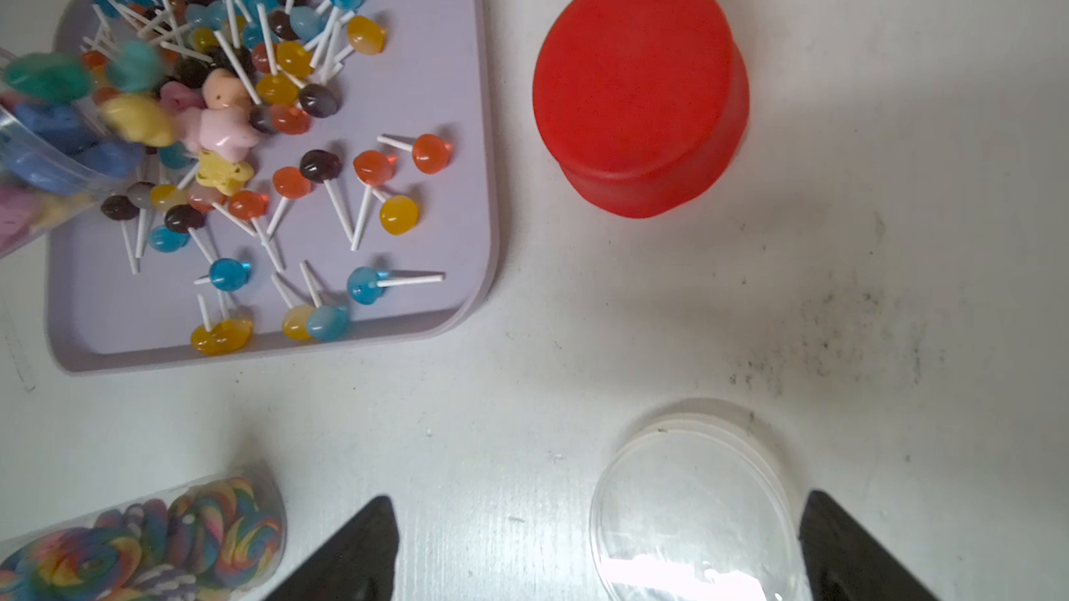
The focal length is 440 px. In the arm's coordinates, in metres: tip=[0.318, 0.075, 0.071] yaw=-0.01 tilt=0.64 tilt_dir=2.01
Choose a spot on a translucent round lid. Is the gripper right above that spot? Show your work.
Translucent round lid: pixel (692, 519)
Going straight down, the gripper lands at: (644, 449)
Gap right in the image: about 0.016 m
Gap up in the image: about -0.020 m
Image right, in the arm's axes = (cos(yaw), sin(yaw)) = (cos(-0.01), sin(-0.01)) = (1.000, -0.010)
Image up, in the arm's axes = (-sin(yaw), cos(yaw)) = (0.010, 1.000)
Move = gap right * image right + gap up * image up = 0.016 * (1.000, -0.010) + (-0.020) * (0.010, 1.000) = (0.016, -0.020) m
Goal = tip + move = (0.318, 0.075) + (0.016, -0.020) = (0.334, 0.055) m
Length of the move = sqrt(0.016^2 + (-0.020)^2) = 0.026 m
Lined up (within 0.02 m)? 0.026 >= 0.02, so no
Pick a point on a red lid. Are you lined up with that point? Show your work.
Red lid: pixel (640, 76)
Going straight down, the gripper lands at: (644, 449)
Gap right in the image: about 0.006 m
Gap up in the image: about 0.109 m
Image right, in the arm's axes = (cos(yaw), sin(yaw)) = (cos(-0.01), sin(-0.01)) = (1.000, -0.010)
Image up, in the arm's axes = (-sin(yaw), cos(yaw)) = (0.010, 1.000)
Move = gap right * image right + gap up * image up = 0.006 * (1.000, -0.010) + 0.109 * (0.010, 1.000) = (0.007, 0.109) m
Goal = tip + move = (0.318, 0.075) + (0.007, 0.109) = (0.325, 0.184) m
Length of the move = sqrt(0.007^2 + 0.109^2) = 0.109 m
Lined up (within 0.02 m)? 0.109 >= 0.02, so no
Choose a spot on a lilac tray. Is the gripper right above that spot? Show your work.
Lilac tray: pixel (122, 320)
Going straight down, the gripper lands at: (644, 449)
Gap right in the image: about -0.290 m
Gap up in the image: about 0.038 m
Image right, in the arm's axes = (cos(yaw), sin(yaw)) = (cos(-0.01), sin(-0.01)) = (1.000, -0.010)
Image up, in the arm's axes = (-sin(yaw), cos(yaw)) = (0.010, 1.000)
Move = gap right * image right + gap up * image up = -0.290 * (1.000, -0.010) + 0.038 * (0.010, 1.000) = (-0.290, 0.041) m
Goal = tip + move = (0.318, 0.075) + (-0.290, 0.041) = (0.028, 0.116) m
Length of the move = sqrt((-0.290)^2 + 0.041^2) = 0.293 m
Lined up (within 0.02 m)? 0.293 >= 0.02, so no
